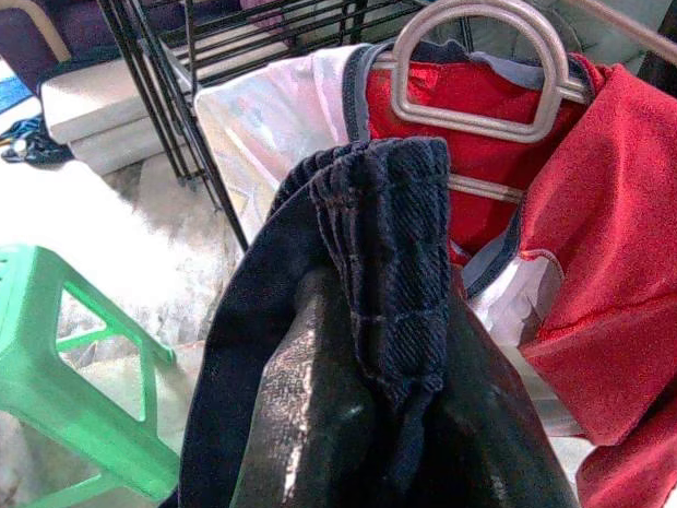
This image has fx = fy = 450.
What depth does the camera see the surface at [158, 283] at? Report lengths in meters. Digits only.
1.102
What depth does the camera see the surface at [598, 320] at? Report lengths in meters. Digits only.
0.258
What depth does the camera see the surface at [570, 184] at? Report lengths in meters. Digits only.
0.222
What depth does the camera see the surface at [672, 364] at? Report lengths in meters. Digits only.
0.263
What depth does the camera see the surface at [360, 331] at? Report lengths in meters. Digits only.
0.060
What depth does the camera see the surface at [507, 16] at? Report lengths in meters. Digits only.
0.195
